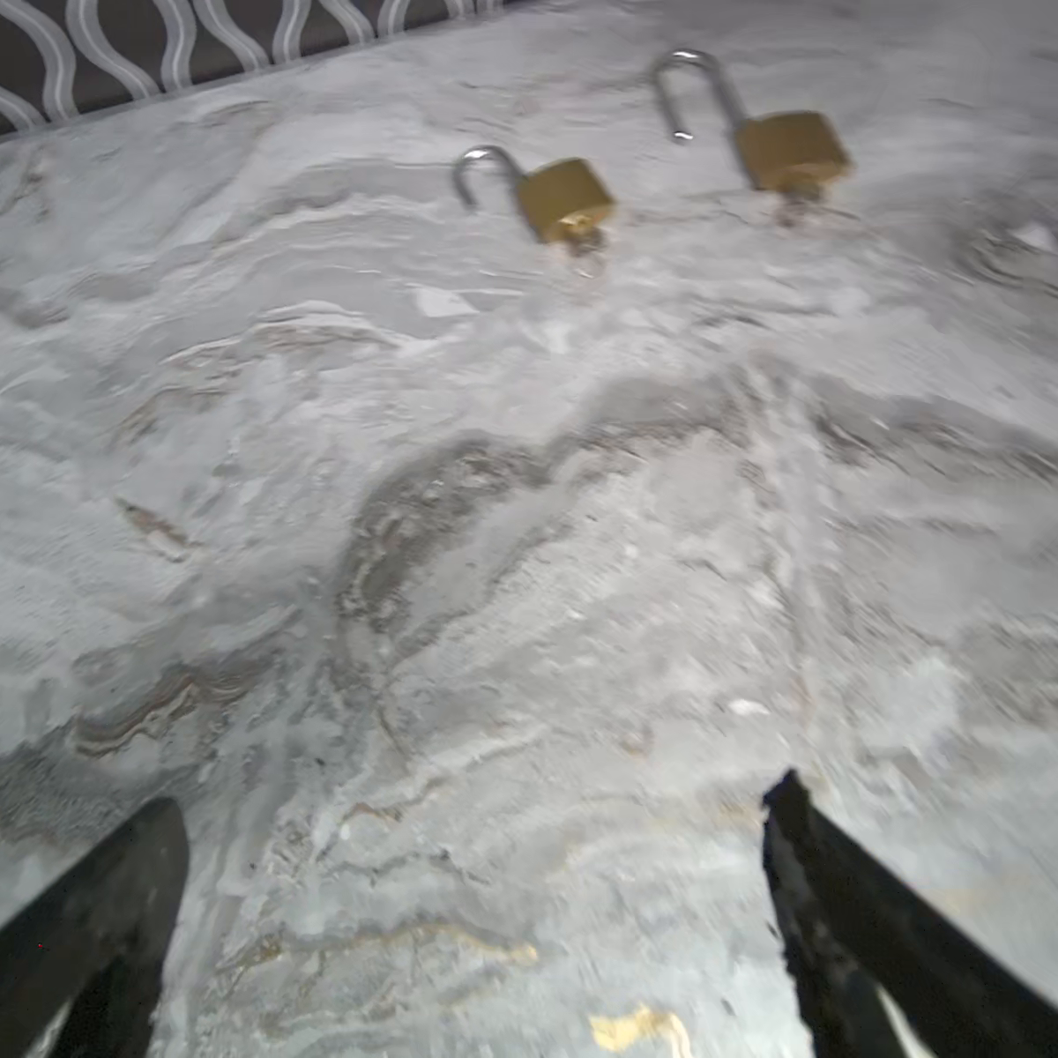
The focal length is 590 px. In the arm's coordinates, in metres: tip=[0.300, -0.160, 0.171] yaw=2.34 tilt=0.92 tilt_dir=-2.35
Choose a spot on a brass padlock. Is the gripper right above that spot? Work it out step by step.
Brass padlock: at (790, 148)
Spot straight below the gripper: (481, 817)
Offset right in the image ≈ 0.192 m
Offset up in the image ≈ 0.343 m
Image right, in the arm's axes = (cos(yaw), sin(yaw)) = (cos(2.34), sin(2.34)) = (-0.696, 0.718)
Image up, in the arm's axes = (-sin(yaw), cos(yaw)) = (-0.718, -0.696)
Move = offset right * image right + offset up * image up = 0.192 * (-0.696, 0.718) + 0.343 * (-0.718, -0.696) = (-0.380, -0.101) m
Target = tip + move = (0.300, -0.160) + (-0.380, -0.101) = (-0.080, -0.261) m
Distance to move = sqrt((-0.380)^2 + (-0.101)^2) = 0.393 m
Lined up (within 0.02 m)? 0.393 >= 0.02, so no
